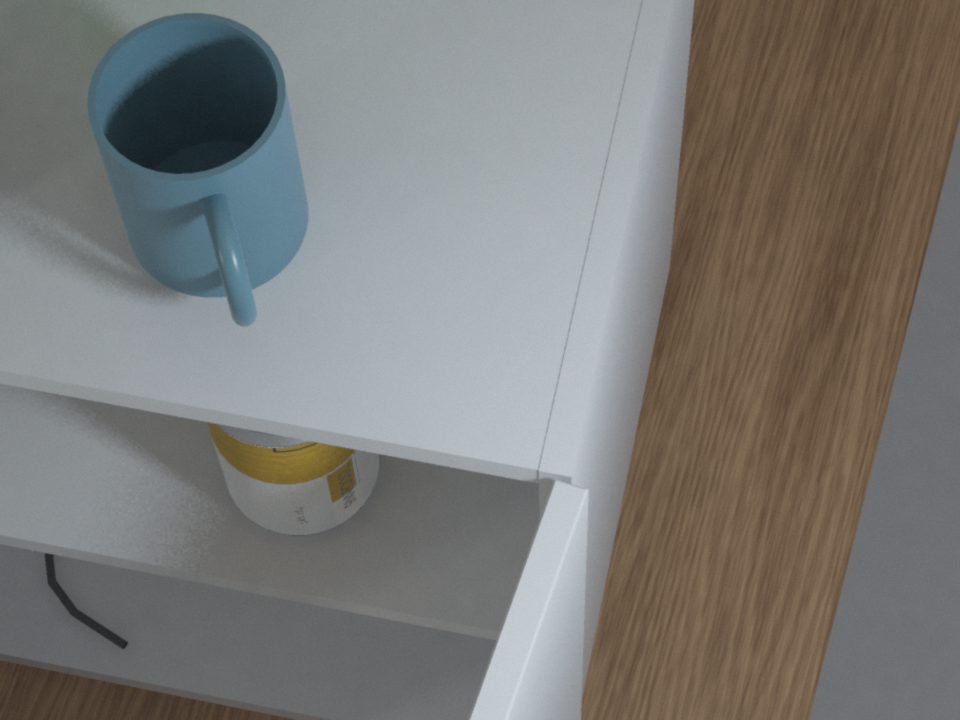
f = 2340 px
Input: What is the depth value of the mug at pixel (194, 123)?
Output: Its depth is about 0.96 m.
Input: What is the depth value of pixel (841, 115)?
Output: Its depth is about 1.44 m.
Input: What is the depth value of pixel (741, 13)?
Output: Its depth is about 1.48 m.
